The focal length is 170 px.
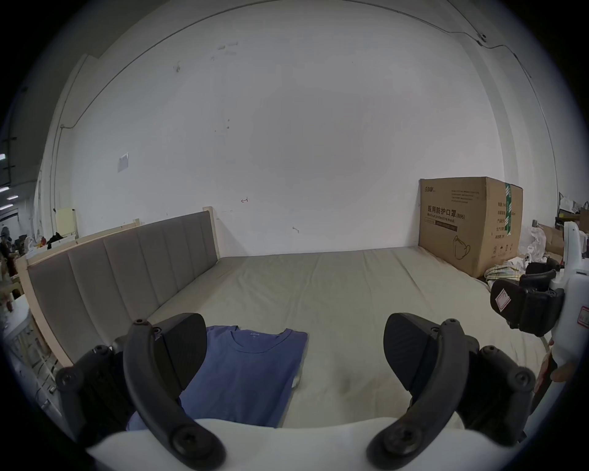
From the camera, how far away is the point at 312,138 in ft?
3.30

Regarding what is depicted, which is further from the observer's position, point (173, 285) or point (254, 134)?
point (254, 134)

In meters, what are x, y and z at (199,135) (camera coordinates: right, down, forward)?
(-0.698, -0.748, 1.024)

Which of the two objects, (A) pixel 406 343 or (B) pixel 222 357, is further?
(B) pixel 222 357

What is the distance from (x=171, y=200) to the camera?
1.15m

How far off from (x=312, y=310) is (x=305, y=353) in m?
0.19

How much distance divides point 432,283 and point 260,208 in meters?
1.06

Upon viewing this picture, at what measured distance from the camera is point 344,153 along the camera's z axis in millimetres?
1016

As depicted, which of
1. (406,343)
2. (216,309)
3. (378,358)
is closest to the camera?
(406,343)

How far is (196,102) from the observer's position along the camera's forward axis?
955mm

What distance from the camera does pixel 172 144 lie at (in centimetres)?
104.2

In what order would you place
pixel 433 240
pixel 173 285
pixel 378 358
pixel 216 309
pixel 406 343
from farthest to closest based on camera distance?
pixel 433 240 > pixel 173 285 > pixel 216 309 > pixel 378 358 > pixel 406 343

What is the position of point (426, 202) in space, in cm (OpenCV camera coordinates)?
(91.3, -23.8, 97.4)

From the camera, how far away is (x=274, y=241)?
117.5cm

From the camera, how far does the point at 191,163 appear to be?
107.6 centimetres

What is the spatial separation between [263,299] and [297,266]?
13.69 inches

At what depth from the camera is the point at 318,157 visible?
1032 millimetres

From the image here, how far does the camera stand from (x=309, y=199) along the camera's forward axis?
1.10 metres

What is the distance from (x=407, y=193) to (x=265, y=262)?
1079 millimetres

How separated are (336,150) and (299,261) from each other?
74.2 cm

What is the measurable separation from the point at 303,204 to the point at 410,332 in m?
1.07

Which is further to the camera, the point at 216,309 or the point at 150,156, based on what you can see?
the point at 150,156

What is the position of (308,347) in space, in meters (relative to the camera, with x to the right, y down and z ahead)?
(0.037, 0.294, 0.401)
